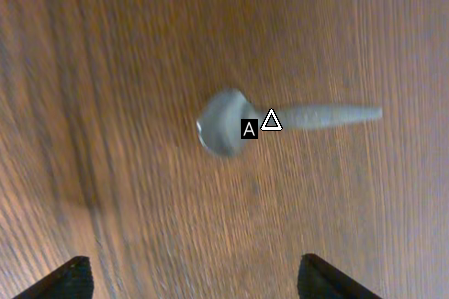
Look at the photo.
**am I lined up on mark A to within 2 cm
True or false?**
False

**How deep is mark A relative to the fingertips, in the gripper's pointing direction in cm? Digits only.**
7.0

